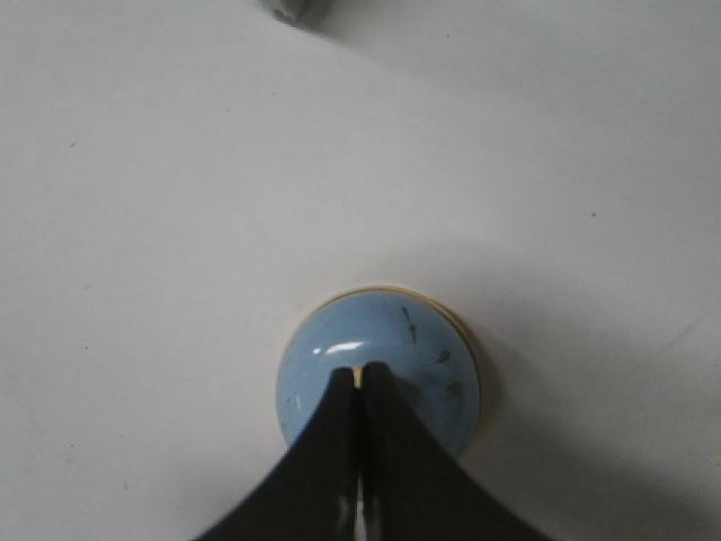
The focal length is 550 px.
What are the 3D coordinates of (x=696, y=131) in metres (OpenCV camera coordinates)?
(0.110, -0.041, 0.181)

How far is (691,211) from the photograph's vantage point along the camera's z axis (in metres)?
0.18

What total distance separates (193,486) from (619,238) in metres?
0.16

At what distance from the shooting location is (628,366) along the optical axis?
175 millimetres

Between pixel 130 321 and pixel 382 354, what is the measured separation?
9.8 centimetres

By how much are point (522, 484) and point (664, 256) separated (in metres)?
0.09

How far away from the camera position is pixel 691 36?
18.5 centimetres

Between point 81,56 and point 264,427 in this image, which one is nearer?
point 264,427

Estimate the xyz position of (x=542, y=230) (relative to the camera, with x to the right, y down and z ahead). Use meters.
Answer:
(0.061, -0.009, 0.182)

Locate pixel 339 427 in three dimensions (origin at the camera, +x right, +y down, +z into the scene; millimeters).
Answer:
(-3, 27, 88)

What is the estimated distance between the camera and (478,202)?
18.5 centimetres

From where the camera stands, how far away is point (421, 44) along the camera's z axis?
0.19 metres

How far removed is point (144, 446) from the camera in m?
0.19

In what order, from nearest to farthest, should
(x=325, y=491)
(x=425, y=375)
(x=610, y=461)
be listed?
(x=325, y=491) < (x=425, y=375) < (x=610, y=461)

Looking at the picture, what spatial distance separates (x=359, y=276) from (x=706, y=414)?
115 millimetres

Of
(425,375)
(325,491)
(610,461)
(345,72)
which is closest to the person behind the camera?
(325,491)

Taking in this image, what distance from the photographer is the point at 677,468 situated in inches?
6.69

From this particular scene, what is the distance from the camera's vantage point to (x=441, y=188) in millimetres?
187

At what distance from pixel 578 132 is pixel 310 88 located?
0.09 m

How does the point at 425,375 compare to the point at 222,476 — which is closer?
the point at 425,375

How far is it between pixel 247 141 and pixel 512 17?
0.331 ft

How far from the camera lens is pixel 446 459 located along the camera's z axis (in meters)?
0.08

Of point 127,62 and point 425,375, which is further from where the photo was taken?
point 127,62
